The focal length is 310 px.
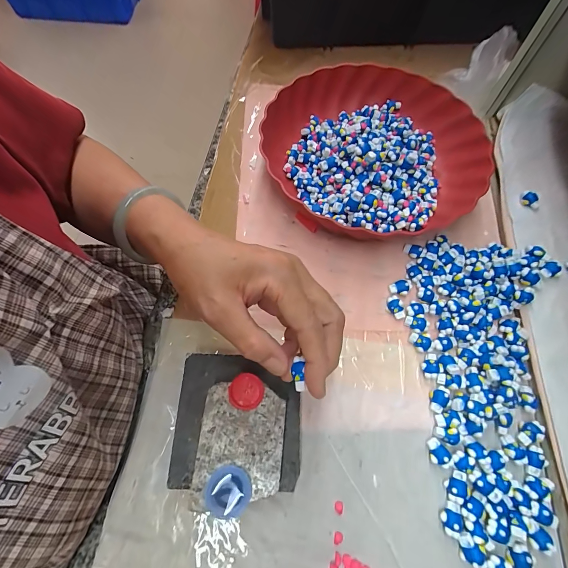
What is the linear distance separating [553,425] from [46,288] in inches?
15.20

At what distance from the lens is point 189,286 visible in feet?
0.630

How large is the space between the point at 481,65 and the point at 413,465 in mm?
447

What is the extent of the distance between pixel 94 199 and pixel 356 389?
0.941ft

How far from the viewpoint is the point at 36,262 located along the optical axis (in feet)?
0.589

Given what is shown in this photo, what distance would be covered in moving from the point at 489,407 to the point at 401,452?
0.083 metres

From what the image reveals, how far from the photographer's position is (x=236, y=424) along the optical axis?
8.90 inches

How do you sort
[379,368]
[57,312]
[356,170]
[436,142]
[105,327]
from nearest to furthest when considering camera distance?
1. [57,312]
2. [105,327]
3. [379,368]
4. [356,170]
5. [436,142]

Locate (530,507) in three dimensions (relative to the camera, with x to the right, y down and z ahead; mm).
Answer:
(184, 167, 229)

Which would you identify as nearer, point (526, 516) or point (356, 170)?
point (526, 516)

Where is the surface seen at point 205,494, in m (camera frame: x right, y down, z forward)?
(-0.053, 0.143, 0.208)

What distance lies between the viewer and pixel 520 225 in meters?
0.336

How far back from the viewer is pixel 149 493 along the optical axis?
23.8 cm

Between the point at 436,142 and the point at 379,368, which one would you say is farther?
the point at 436,142

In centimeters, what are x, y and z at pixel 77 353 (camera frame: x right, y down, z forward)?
(-13.1, 4.4, 19.5)

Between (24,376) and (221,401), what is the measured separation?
0.120 m

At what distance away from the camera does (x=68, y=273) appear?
19.6 centimetres

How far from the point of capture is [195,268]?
19.0cm

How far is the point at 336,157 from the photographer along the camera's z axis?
338 millimetres

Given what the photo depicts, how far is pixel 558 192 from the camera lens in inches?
13.61

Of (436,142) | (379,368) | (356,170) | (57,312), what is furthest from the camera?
(436,142)

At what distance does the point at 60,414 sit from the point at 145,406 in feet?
0.298

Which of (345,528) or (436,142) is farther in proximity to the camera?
(436,142)
